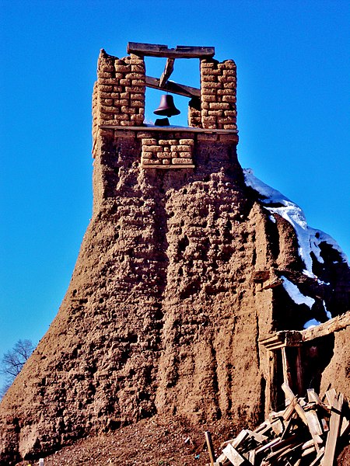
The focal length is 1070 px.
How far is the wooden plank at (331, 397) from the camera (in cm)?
1661.7
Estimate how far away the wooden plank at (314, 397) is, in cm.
1692.2
